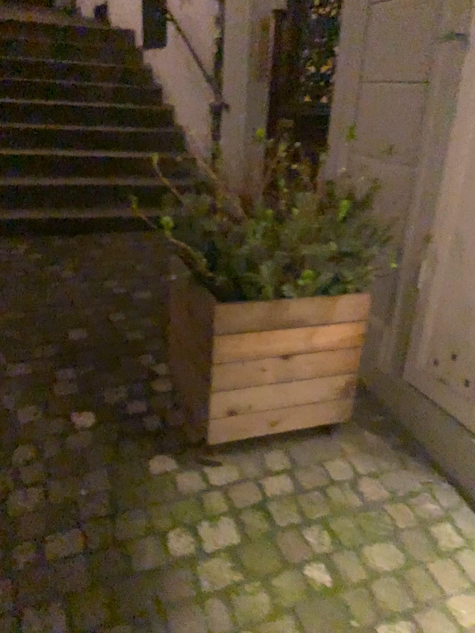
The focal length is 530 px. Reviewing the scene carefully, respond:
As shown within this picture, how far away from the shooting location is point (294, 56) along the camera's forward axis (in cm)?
289

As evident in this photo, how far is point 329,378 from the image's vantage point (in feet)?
5.70

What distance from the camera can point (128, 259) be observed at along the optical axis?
322 cm

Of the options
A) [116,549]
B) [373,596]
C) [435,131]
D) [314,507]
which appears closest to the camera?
[373,596]

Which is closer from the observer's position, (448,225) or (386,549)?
(386,549)

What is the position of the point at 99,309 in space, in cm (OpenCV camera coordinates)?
(-68, 0, 263)

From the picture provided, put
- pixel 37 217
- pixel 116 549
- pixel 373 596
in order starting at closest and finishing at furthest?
pixel 373 596 < pixel 116 549 < pixel 37 217

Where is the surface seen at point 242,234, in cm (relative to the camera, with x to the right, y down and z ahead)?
(2, -23, 164)

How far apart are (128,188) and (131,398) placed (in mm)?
2407

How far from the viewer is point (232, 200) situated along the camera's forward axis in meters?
1.66

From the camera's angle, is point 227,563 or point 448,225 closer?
point 227,563

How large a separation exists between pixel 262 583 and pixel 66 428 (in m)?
0.87

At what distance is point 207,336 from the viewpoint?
1.58 m

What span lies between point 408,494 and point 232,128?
2.40 meters

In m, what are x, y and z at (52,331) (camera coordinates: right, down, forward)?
(-0.84, 0.10, 2.43)

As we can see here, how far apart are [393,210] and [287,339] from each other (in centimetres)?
69

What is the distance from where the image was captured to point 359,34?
204cm

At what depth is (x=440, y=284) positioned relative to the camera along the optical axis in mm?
1733

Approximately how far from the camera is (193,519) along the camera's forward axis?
1.52m

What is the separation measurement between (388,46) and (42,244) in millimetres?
2452

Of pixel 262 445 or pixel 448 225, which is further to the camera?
pixel 262 445

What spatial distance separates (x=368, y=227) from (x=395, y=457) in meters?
0.77

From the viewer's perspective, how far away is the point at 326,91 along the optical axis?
262 centimetres
